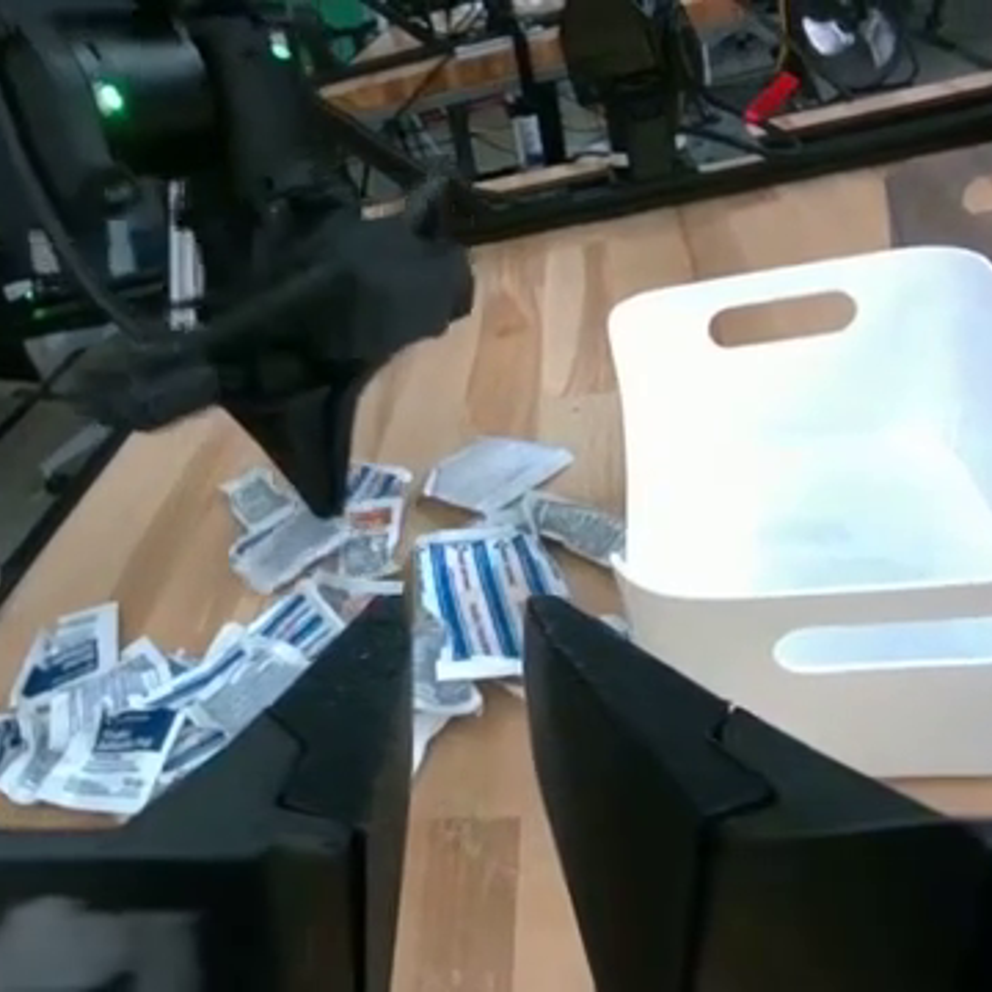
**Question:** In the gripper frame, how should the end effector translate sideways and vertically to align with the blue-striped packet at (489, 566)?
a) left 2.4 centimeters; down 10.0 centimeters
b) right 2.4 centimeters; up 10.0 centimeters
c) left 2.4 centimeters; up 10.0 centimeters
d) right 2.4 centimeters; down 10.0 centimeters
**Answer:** d)

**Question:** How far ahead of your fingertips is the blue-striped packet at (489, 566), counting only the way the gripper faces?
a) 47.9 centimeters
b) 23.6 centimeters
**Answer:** b)

